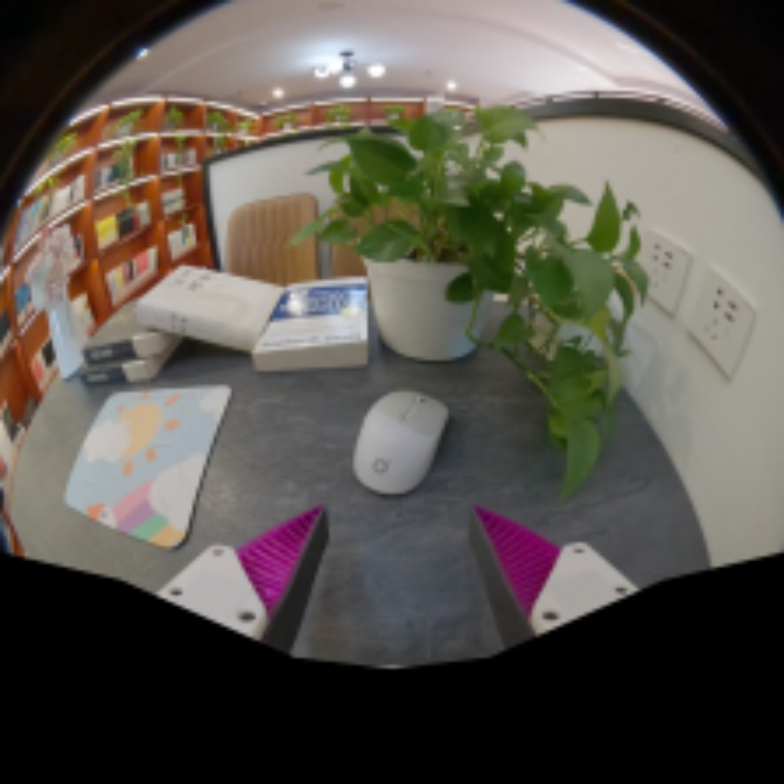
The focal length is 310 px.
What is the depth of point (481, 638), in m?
0.143
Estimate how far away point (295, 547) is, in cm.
11.0
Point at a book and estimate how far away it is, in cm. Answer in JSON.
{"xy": [316, 323], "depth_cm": 37.8}
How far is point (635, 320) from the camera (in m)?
0.306
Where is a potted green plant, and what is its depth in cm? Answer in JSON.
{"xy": [456, 190], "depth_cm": 17.2}
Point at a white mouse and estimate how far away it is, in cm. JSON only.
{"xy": [397, 439], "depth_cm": 23.1}
